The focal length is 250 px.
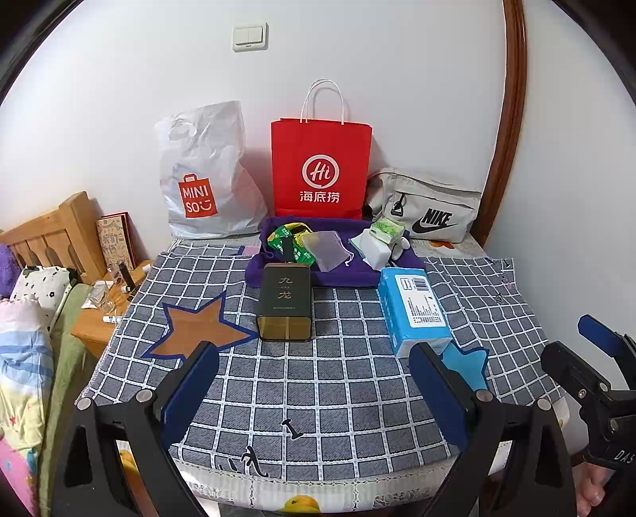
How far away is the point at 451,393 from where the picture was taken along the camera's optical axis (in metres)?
0.070

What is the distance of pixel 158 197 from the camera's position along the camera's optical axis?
0.646 m

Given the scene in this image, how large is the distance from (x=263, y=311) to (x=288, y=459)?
8.03 inches

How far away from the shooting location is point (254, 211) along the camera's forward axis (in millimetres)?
560

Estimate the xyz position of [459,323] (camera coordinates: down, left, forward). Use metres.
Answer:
(0.091, -0.277, 0.402)

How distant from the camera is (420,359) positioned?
0.099 m

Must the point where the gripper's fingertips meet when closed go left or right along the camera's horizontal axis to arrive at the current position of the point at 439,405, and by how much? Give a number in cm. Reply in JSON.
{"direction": "right", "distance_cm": 4.9}

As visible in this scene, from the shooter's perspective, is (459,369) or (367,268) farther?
(367,268)

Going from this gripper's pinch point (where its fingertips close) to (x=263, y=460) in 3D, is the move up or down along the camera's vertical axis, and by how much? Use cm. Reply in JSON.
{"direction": "down", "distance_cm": 18.3}

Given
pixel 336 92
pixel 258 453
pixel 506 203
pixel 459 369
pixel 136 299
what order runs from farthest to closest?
1. pixel 506 203
2. pixel 336 92
3. pixel 136 299
4. pixel 459 369
5. pixel 258 453

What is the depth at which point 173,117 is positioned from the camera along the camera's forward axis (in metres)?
0.354

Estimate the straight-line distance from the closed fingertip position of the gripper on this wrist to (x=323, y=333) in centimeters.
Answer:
26.0

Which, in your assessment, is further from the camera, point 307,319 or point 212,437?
point 307,319

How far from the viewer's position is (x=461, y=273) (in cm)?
53.0

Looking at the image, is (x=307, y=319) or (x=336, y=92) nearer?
(x=307, y=319)

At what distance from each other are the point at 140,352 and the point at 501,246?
3.365ft

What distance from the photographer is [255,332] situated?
37.4cm

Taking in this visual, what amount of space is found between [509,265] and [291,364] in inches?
26.85

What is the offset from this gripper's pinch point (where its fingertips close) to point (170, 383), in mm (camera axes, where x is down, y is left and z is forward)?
(4, 53, -58)

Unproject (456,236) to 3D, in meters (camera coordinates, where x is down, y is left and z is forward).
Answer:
(-0.116, -0.418, 0.622)

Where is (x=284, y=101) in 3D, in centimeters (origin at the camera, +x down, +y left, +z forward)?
(-45.1, 7.5, 50.9)

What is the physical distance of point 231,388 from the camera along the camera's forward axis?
30.0 centimetres

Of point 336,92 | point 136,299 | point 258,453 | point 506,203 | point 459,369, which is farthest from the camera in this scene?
point 506,203

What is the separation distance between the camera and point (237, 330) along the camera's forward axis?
0.375 m

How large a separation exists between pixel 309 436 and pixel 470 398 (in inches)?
10.15

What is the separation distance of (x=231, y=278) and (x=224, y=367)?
195mm

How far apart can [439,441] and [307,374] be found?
21.6cm
